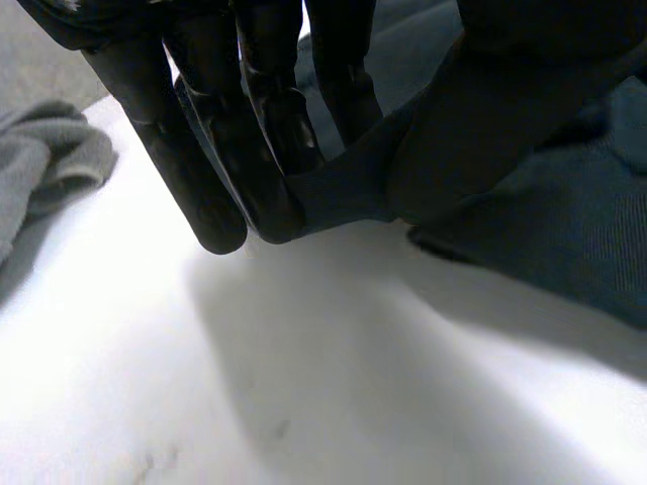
Q: Which one is more in the foreground, point (11, 283) or point (531, 320)?
A: point (531, 320)
Q: How much depth separates point (591, 466) from point (127, 251)?
A: around 13.5 centimeters
Q: Which is closest to the camera between point (594, 455) and point (143, 315)?
A: point (594, 455)
